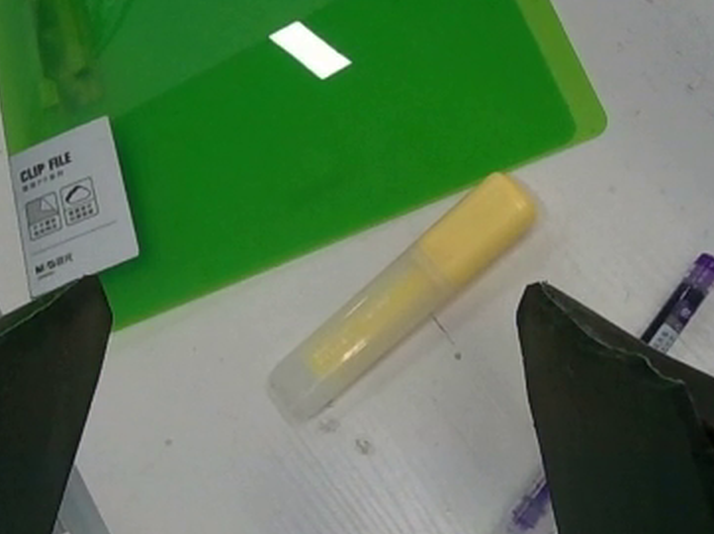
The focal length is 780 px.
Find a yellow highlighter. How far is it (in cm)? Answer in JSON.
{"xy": [404, 293], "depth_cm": 28.2}
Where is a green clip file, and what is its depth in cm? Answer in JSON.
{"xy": [266, 6], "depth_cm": 35.0}
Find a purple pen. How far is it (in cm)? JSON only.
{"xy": [689, 287], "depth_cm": 26.3}
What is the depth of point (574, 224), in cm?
28.4
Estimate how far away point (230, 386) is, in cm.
30.9
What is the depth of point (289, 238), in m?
0.32
